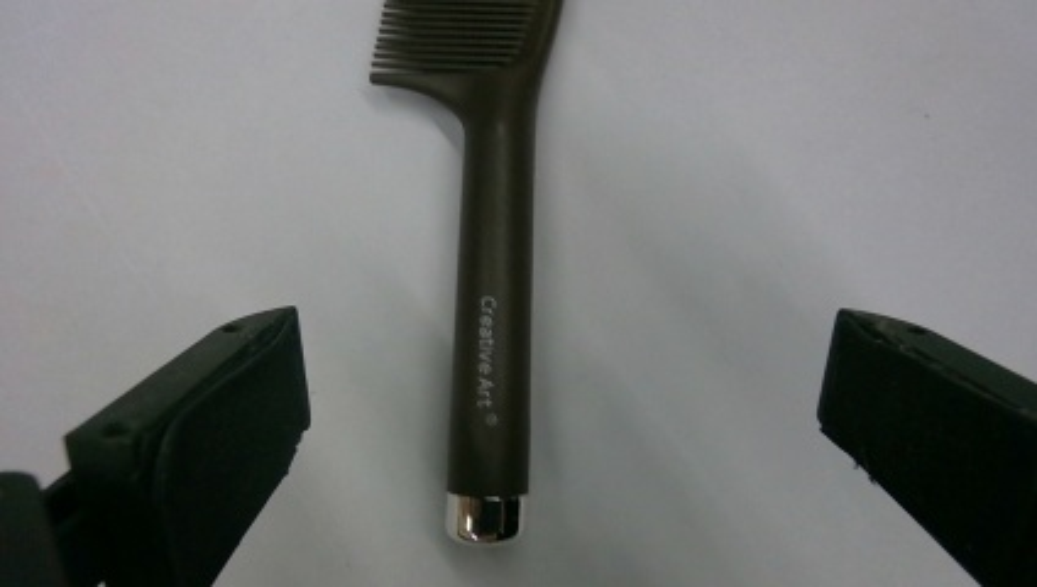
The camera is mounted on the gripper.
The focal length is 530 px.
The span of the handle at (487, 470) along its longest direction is 90 mm.
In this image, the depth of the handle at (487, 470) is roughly 119 mm.
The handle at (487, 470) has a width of 18 mm.
